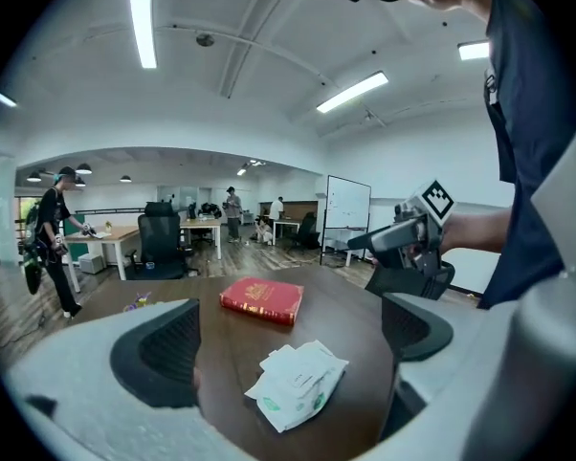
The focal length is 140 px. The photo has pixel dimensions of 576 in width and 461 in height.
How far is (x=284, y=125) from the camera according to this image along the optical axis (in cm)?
299.2

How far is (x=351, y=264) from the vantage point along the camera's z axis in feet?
9.91

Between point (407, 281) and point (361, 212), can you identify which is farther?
point (361, 212)

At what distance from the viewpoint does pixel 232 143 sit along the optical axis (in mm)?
2487

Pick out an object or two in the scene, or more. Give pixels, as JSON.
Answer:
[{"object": "pack", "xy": [298, 384]}]

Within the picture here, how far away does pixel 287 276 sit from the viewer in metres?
0.76

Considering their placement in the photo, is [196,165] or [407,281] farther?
[196,165]

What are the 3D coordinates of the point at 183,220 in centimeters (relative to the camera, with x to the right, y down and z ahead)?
(-229.2, -21.7, 278.6)

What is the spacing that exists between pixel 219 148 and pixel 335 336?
10.143ft

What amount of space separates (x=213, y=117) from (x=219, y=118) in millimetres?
114

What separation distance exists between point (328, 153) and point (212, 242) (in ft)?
13.98

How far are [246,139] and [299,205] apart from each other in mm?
2723

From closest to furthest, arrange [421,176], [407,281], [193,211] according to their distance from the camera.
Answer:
[407,281] < [421,176] < [193,211]

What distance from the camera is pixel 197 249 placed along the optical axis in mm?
3358

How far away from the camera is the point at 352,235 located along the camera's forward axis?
9.157 feet

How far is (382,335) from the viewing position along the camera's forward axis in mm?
345

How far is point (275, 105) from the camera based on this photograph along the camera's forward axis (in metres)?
2.69

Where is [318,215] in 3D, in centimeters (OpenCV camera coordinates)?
(86.6, -42.8, 408.6)
